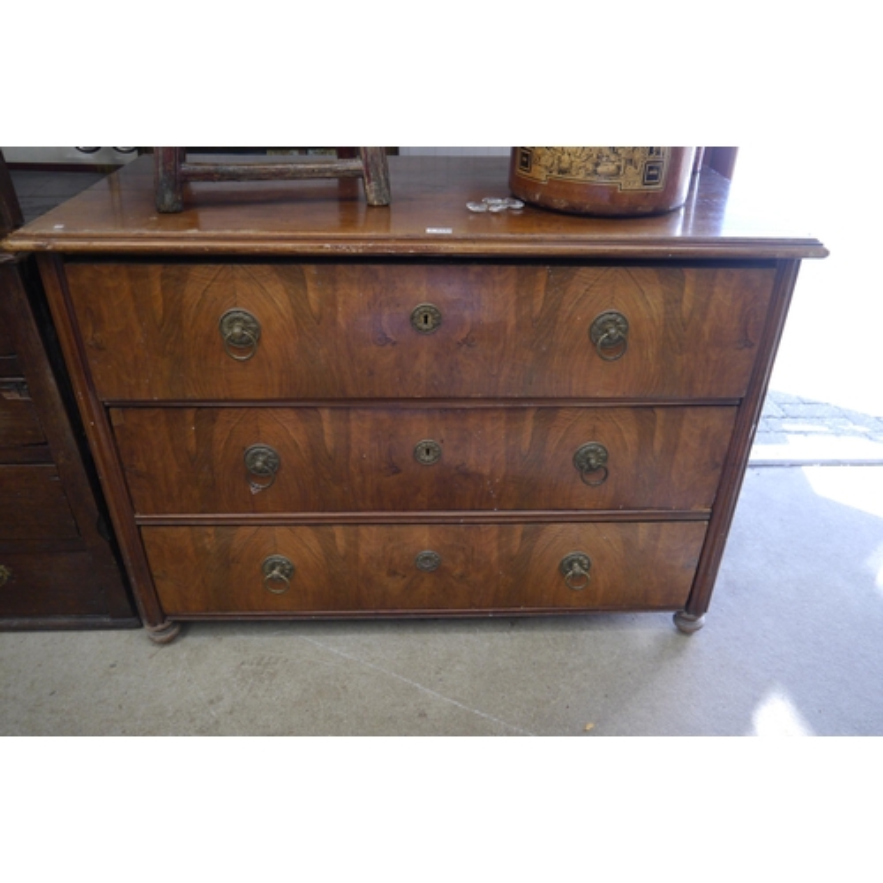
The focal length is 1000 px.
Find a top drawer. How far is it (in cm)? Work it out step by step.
Location: (417, 343)
Edge pixels: (78, 322), (762, 327)
Apparent size = √((762 - 78)² + (327 - 322)²) = 684 px
Physical size ≈ 105.6 cm
Distance from the camera = focal length × physical size / apparent size = 1000 × 105.6 / 684 = 154.4 cm
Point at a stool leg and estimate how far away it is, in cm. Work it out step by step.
Location: (168, 179)
Edge pixels: (168, 147), (168, 212)
Apparent size = 212 - 147 = 65 px
Physical size ≈ 10.0 cm
Distance from the camera = focal length × physical size / apparent size = 1000 × 10.0 / 65 = 153.8 cm
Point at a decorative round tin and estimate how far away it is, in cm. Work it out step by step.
Location: (603, 179)
Edge pixels: (509, 177), (689, 181)
Apparent size = √((689 - 509)² + (181 - 177)²) = 180 px
Physical size ≈ 27.8 cm
Distance from the camera = focal length × physical size / apparent size = 1000 × 27.8 / 180 = 154.4 cm
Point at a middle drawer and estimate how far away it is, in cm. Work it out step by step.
Location: (419, 460)
Edge pixels: (122, 460), (726, 449)
Apparent size = √((726 - 122)² + (460 - 449)²) = 604 px
Physical size ≈ 101.3 cm
Distance from the camera = focal length × physical size / apparent size = 1000 × 101.3 / 604 = 167.7 cm
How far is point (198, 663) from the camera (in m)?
1.865
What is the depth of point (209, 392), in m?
1.595
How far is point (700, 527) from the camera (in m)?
1.775
